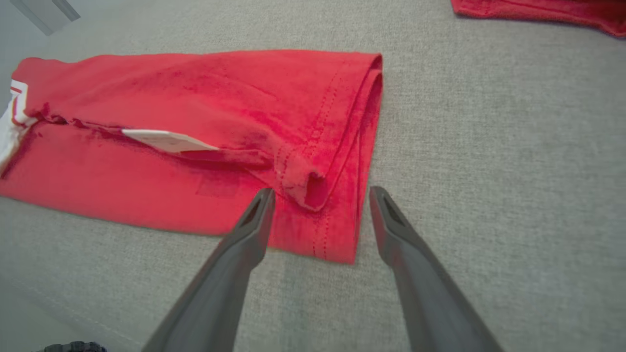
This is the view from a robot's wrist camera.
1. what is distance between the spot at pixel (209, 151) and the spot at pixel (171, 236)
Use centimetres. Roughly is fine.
5 centimetres
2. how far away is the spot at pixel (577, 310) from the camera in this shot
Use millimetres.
82 millimetres
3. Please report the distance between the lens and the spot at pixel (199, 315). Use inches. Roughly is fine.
2 inches
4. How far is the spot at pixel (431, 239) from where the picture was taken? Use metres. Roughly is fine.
0.10 metres
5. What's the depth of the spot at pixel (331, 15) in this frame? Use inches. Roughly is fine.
8 inches
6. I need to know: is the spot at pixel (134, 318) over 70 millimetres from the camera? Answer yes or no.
yes
